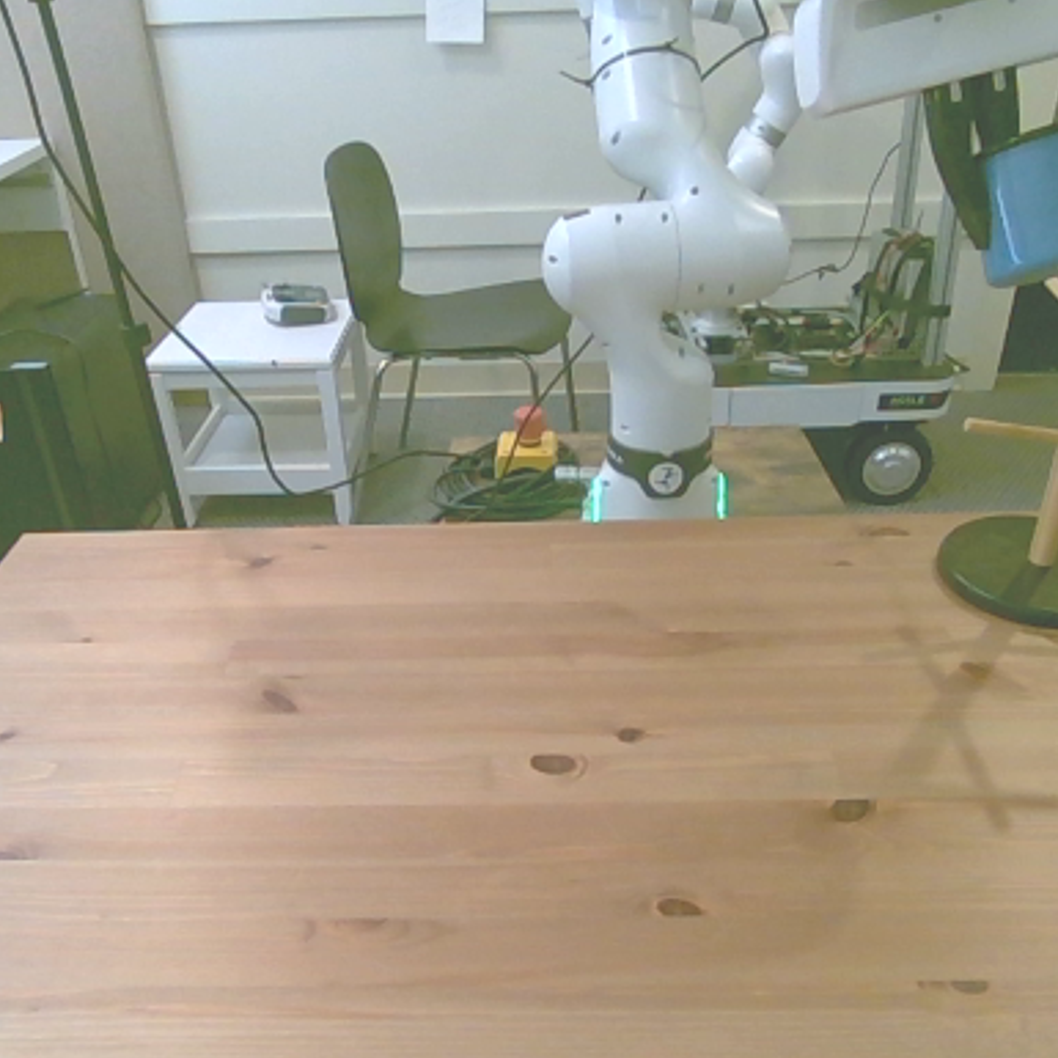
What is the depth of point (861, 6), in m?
0.628
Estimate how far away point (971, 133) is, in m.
0.655
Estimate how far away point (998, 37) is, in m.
0.634
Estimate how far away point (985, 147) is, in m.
0.661
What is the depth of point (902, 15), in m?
0.629
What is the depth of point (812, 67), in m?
0.638
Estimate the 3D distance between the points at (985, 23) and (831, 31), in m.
0.093
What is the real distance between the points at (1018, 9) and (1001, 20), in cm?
1.1
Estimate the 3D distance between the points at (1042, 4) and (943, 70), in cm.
6.5
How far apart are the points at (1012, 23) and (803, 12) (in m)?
0.121
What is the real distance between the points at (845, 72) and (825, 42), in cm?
2.1
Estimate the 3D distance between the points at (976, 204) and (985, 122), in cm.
4.7
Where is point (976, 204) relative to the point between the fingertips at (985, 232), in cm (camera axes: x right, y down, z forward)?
-1.2, -1.2, -1.6
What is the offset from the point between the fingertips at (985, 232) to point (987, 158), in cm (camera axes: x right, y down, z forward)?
-0.8, -3.8, -2.1
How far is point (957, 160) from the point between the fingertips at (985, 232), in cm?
5.0
